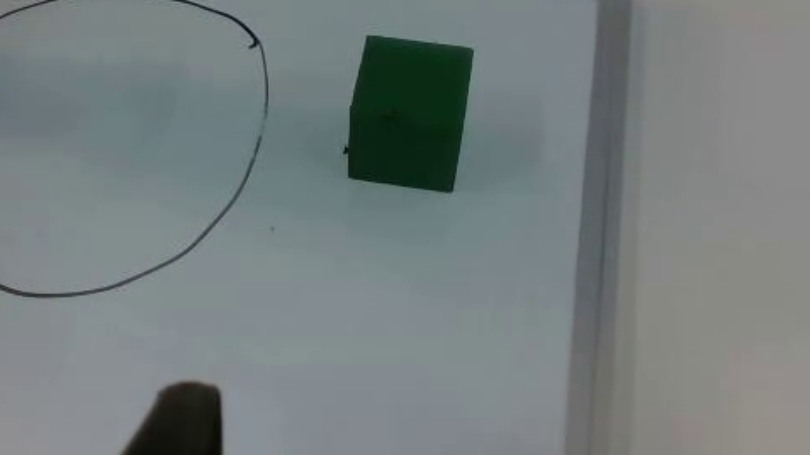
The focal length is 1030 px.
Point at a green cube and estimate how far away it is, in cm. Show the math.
Position in the image: (408, 111)
Endpoints: (397, 183), (417, 42)
Size in pixels = √((417 − 397)² + (183 − 42)²) = 142 px
True size ≈ 6.5 cm
Depth = focal length × true size / size in pixels = 1030 × 6.5 / 142 = 47.1 cm
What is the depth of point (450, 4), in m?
0.564
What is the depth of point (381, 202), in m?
0.475
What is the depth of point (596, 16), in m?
0.550
